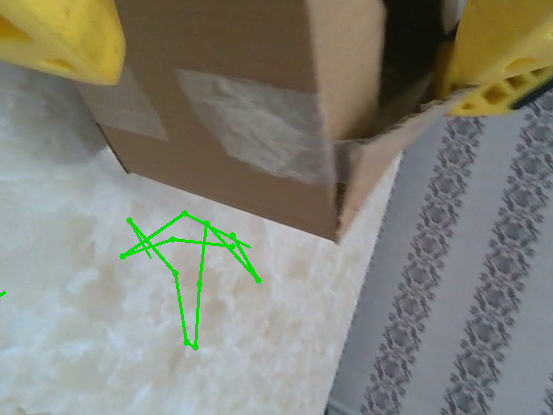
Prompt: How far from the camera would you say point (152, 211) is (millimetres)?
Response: 348 mm.

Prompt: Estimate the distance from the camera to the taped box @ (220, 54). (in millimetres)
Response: 161 mm.

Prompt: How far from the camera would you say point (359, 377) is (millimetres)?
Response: 755 mm.

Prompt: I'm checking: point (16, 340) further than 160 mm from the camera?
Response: Yep.

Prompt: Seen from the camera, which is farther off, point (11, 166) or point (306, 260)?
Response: Point (306, 260).

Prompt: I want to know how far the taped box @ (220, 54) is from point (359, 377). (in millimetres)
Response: 730 mm.

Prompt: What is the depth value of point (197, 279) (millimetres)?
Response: 404 mm.

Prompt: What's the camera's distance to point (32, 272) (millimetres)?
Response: 283 mm.

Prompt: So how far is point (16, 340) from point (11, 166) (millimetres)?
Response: 121 mm.

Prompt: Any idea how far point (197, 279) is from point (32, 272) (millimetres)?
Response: 154 mm.

